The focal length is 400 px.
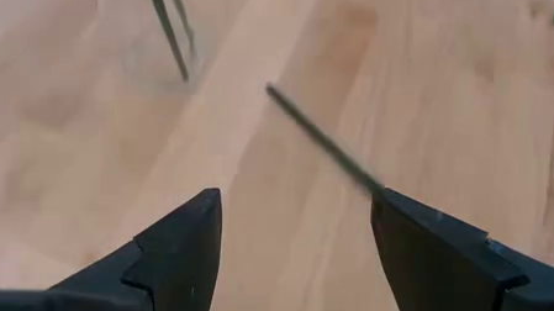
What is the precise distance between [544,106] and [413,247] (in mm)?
276

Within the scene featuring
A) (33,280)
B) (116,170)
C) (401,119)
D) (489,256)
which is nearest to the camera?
(489,256)

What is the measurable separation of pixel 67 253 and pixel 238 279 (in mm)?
99

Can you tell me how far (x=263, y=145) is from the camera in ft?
0.86

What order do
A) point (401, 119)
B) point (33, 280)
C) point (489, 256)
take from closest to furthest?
point (489, 256)
point (33, 280)
point (401, 119)

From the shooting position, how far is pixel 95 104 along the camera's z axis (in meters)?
0.26

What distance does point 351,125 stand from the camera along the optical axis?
275 mm

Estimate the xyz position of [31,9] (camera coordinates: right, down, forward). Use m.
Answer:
(-0.184, -0.109, 0.286)

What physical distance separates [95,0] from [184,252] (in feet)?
0.94

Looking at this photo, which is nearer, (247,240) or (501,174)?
(247,240)

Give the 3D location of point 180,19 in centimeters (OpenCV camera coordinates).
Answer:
(-7.3, -10.3, 29.6)

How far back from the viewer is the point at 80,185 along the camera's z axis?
239 millimetres

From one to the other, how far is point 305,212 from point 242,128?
6.9 centimetres

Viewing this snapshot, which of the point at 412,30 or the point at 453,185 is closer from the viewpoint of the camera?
the point at 453,185

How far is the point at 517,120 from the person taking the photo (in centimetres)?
29.0

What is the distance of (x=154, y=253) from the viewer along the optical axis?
0.07 meters

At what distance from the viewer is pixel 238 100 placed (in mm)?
273

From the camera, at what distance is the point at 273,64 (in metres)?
0.29

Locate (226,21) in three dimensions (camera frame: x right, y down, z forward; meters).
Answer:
(-0.039, -0.102, 0.299)

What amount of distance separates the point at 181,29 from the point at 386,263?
0.25 meters

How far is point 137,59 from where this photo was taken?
27.8 cm

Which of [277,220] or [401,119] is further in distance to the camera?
[401,119]

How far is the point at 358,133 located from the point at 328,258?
0.283ft
